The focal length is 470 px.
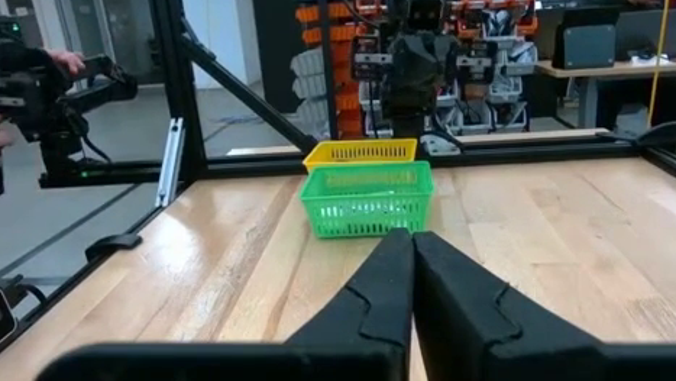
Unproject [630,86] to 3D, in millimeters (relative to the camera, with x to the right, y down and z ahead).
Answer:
(1344, -478, 2101)

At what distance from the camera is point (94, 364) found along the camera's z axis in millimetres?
39

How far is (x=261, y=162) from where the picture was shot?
0.82m

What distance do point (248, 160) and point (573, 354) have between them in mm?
810

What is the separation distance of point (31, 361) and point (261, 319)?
0.18m

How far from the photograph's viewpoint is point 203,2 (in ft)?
14.00

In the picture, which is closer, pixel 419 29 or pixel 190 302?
pixel 190 302

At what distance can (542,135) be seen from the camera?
31.67 inches

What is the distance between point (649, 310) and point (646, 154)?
0.41 meters

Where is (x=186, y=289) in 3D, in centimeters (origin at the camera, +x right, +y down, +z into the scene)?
(-15.0, 9.7, 48.6)

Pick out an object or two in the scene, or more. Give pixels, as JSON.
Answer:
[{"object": "yellow bin", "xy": [359, 154]}]

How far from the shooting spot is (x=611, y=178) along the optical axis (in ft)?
2.08

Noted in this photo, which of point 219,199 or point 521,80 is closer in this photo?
point 219,199

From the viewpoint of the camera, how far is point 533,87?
8.521 ft

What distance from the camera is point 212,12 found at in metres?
4.28

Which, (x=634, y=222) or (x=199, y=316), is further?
(x=634, y=222)

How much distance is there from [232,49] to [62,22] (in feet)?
4.76

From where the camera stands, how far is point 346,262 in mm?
501
